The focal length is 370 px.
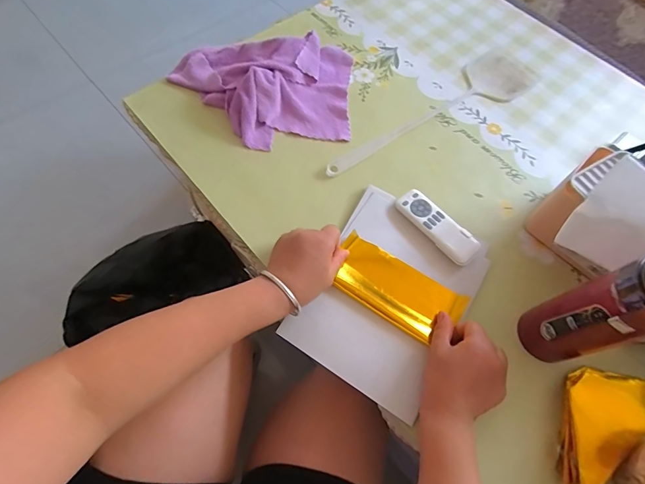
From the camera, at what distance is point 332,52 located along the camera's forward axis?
2.164ft

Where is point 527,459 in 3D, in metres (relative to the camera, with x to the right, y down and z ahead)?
(0.226, 0.239, 0.412)

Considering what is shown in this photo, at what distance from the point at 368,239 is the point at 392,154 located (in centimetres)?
15.9

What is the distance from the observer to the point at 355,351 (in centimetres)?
44.8

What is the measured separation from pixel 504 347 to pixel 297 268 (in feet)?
0.94

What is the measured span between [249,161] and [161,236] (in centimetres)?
36.3

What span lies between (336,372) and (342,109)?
0.42 meters

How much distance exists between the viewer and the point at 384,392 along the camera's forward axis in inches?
16.74

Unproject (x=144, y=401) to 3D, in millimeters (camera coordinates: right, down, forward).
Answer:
(-163, 145, 337)

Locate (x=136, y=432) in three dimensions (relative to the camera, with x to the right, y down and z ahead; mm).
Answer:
(-203, 209, 403)

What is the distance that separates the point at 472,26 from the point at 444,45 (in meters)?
0.09

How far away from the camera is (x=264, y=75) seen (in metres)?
0.59

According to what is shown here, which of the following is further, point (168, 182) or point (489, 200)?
point (168, 182)

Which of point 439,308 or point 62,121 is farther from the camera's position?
point 62,121

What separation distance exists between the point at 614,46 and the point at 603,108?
54.1cm

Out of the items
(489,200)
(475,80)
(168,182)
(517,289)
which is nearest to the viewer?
(517,289)

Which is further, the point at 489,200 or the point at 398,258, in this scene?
the point at 489,200

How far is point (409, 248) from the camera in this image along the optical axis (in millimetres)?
519

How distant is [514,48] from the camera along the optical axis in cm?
73.5

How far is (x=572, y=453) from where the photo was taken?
402 millimetres

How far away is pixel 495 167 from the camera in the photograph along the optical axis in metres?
0.60

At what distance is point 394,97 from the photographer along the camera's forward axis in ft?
2.16

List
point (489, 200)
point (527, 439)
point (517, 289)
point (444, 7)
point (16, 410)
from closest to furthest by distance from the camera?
point (16, 410)
point (527, 439)
point (517, 289)
point (489, 200)
point (444, 7)
